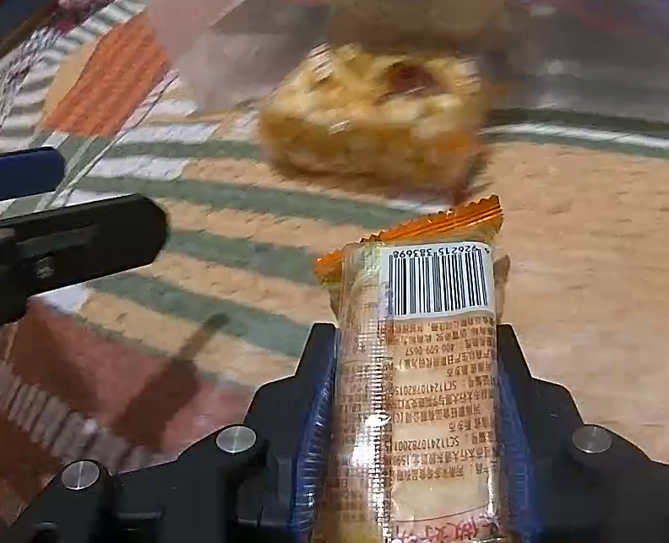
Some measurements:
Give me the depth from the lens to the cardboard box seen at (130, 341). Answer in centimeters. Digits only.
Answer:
not found
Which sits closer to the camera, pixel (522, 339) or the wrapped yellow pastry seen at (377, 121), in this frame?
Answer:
pixel (522, 339)
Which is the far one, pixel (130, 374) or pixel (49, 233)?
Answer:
pixel (130, 374)
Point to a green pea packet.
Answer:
not in this picture
